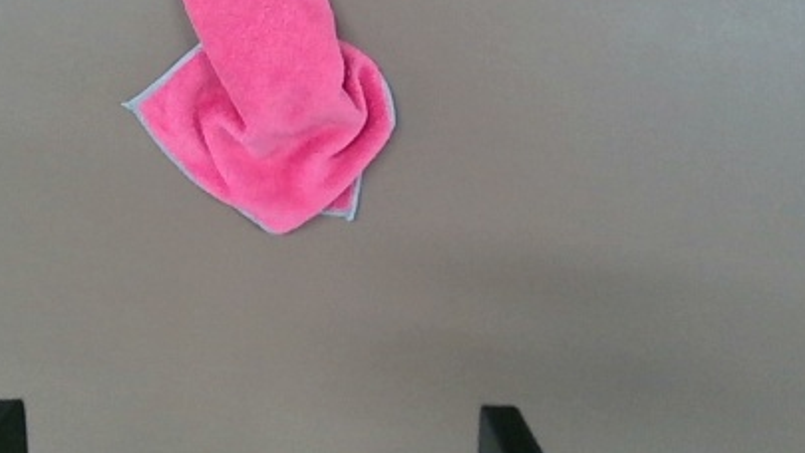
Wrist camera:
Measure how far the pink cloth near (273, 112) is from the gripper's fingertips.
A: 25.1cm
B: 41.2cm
B
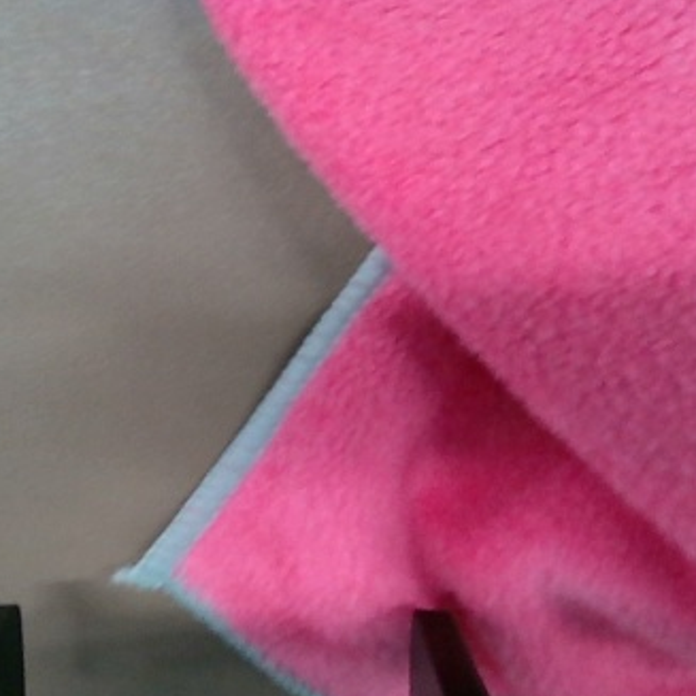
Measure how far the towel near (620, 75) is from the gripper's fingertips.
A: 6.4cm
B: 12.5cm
B
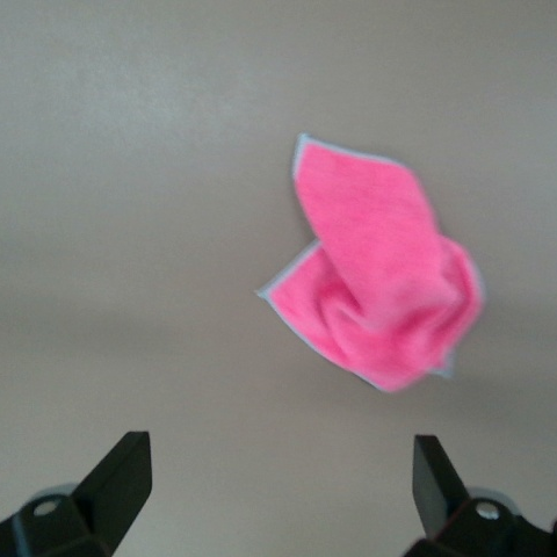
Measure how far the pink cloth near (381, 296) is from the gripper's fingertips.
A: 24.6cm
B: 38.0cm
A
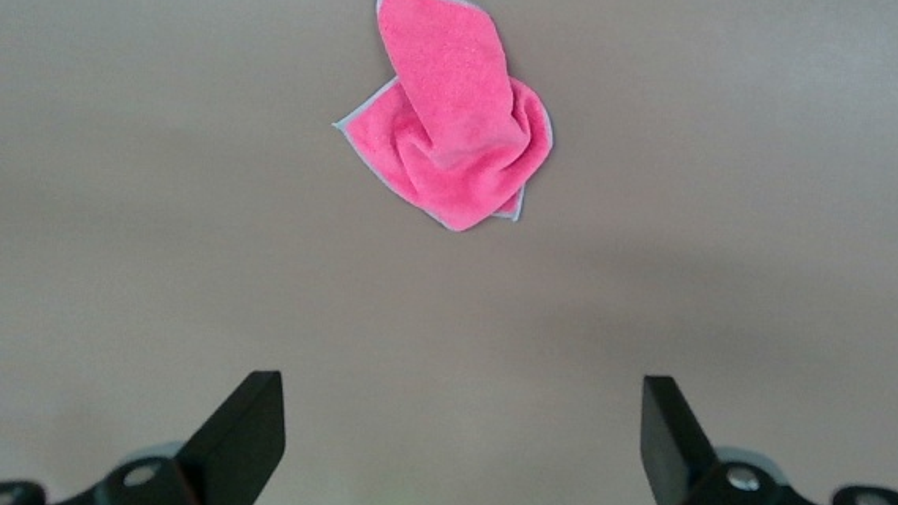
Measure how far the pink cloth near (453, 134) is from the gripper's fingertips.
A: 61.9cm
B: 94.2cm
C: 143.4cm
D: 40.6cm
D
